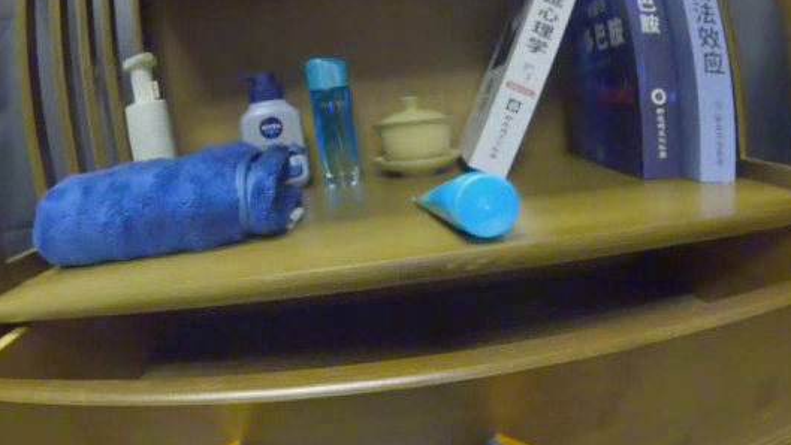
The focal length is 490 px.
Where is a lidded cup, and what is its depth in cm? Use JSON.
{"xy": [414, 138], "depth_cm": 43.7}
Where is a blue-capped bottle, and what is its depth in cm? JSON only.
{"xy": [272, 120], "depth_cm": 46.0}
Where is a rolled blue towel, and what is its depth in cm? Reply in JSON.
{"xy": [163, 203], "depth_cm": 26.1}
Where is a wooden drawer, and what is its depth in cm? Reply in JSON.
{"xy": [417, 409], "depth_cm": 13.7}
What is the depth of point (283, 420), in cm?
13.8
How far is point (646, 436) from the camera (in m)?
0.144
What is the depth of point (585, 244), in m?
0.214
